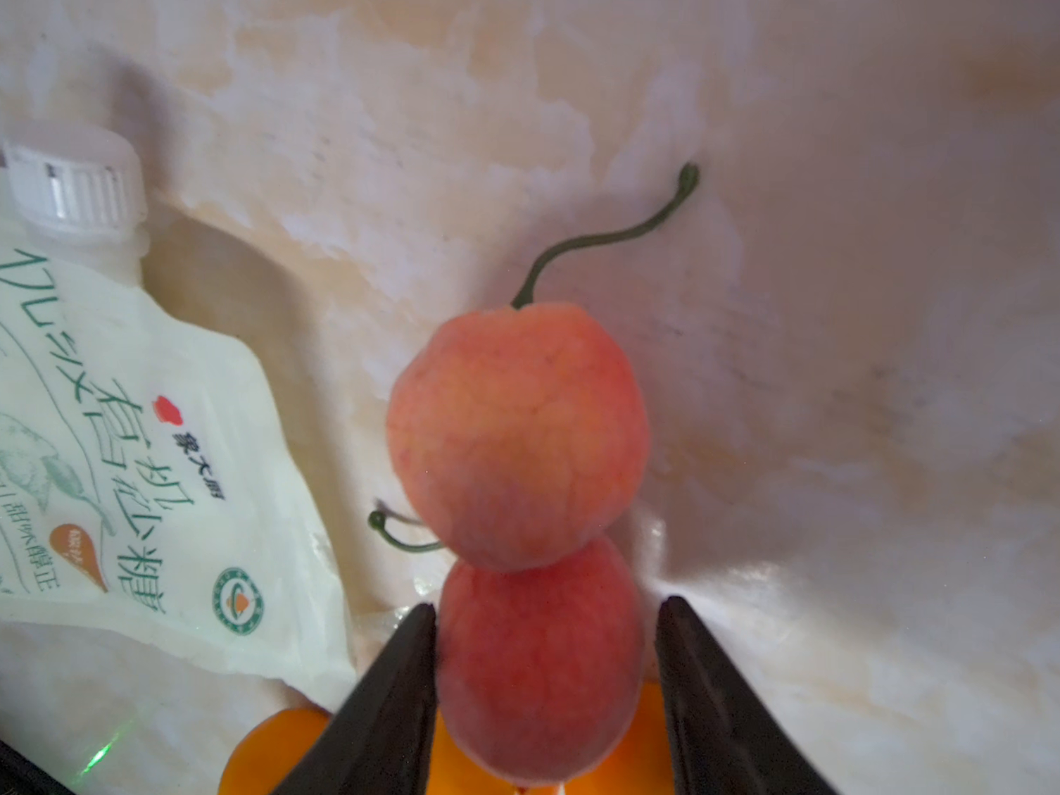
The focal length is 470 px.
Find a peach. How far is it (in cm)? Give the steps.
Pixel: (540, 647)
Endpoints: (436, 684), (644, 649)
Size in pixels = sqrt((644 - 436)^2 + (684 - 649)^2) = 211 px
Real size ≈ 3.7 cm
Depth = focal length * real size / size in pixels = 470 * 3.7 / 211 = 8.2 cm
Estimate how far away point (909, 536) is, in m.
0.09
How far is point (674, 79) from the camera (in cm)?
7.8
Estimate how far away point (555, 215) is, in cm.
8.9
